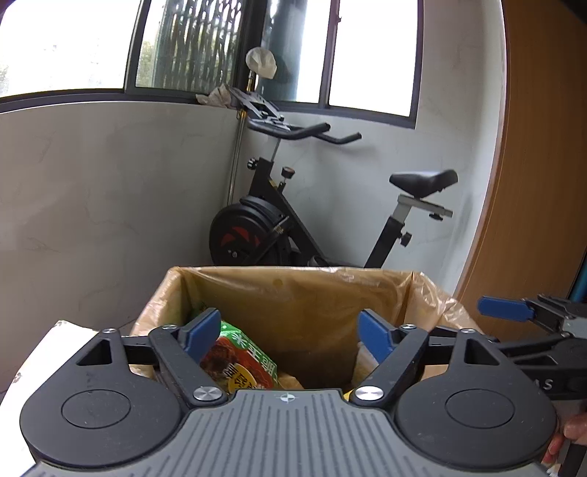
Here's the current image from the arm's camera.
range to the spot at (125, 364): 6.8 cm
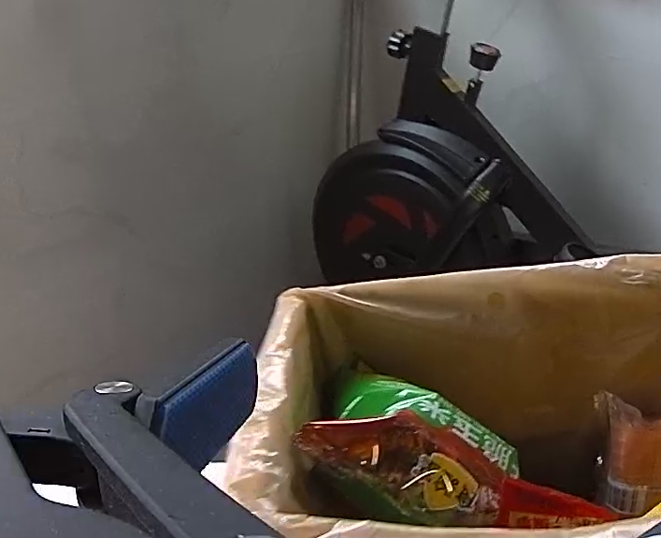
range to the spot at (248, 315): 151.8 cm
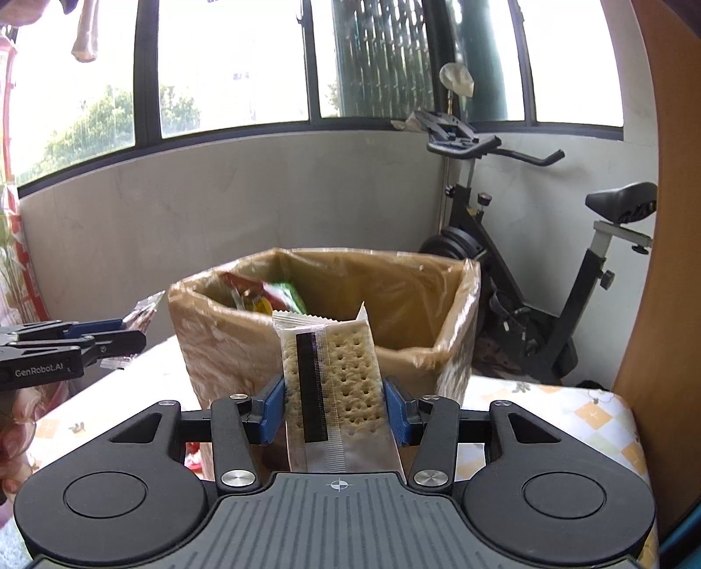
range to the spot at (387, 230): 157.8 cm
